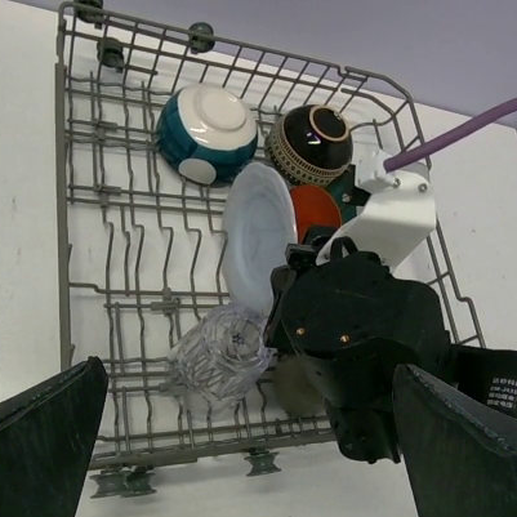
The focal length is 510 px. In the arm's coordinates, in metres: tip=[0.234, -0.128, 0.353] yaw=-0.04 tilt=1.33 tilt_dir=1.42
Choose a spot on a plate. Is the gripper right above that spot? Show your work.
Plate: pixel (259, 215)
Where the gripper would land: (114, 466)
Offset right in the image ≈ 0.106 m
Offset up in the image ≈ 0.242 m
Image right, in the arm's axes = (cos(yaw), sin(yaw)) = (cos(-0.04), sin(-0.04)) = (0.999, -0.040)
Image up, in the arm's axes = (-sin(yaw), cos(yaw)) = (0.040, 0.999)
Move = offset right × image right + offset up × image up = 0.106 × (0.999, -0.040) + 0.242 × (0.040, 0.999) = (0.116, 0.238) m
New position = tip + move = (0.234, -0.128) + (0.116, 0.238) = (0.350, 0.110) m
Distance to move = √(0.116² + 0.238²) = 0.265 m
Lined up (within 0.02 m)? 0.265 ≥ 0.02, so no
